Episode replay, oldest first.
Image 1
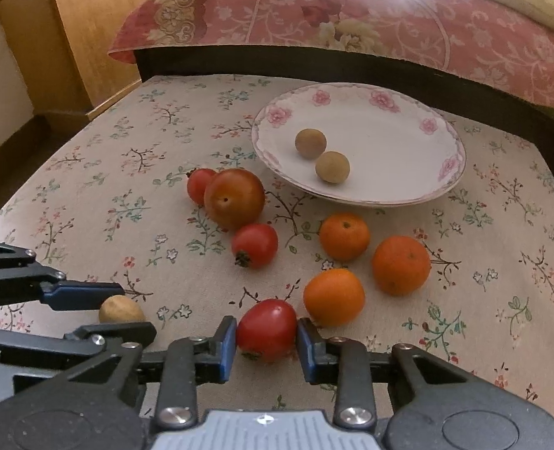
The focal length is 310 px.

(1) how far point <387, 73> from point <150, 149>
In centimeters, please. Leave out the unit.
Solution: 28.4
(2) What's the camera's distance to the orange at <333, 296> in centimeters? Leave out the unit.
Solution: 15.8
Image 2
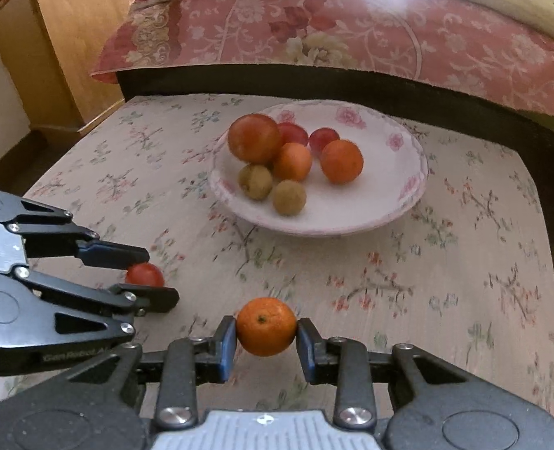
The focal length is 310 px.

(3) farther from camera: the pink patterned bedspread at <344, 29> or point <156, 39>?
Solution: point <156, 39>
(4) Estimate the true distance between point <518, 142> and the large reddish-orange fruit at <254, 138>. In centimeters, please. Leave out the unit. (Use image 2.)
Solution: 30.3
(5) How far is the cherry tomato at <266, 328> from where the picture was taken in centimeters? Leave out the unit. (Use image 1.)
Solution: 12.9
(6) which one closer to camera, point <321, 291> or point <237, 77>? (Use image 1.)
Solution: point <321, 291>
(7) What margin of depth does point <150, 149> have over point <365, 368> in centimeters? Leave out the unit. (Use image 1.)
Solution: 22.5
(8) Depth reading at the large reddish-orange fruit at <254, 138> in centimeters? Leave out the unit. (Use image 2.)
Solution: 22.7
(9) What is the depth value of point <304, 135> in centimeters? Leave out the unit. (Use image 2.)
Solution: 27.6
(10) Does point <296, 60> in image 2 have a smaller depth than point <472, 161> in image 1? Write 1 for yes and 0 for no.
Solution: 0
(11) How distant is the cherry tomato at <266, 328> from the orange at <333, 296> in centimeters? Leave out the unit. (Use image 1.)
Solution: 4.5
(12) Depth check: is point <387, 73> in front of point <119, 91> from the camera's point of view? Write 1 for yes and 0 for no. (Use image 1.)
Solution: 1
